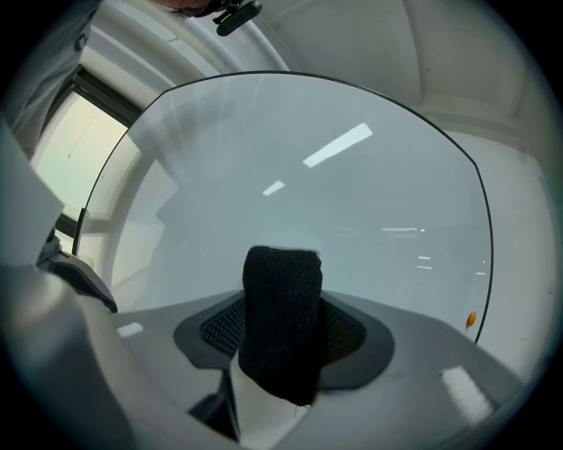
Pixel (301, 237) is at a depth of 0.141 metres.
The eraser at (281, 321) is at a depth of 0.086 metres.
Pixel (260, 293) is at a depth of 0.098 metres.
Pixel (223, 277) is at a depth of 0.133 metres.
Pixel (275, 265) is at a depth of 0.102 metres.
Pixel (311, 141) is at a depth of 0.173 metres.
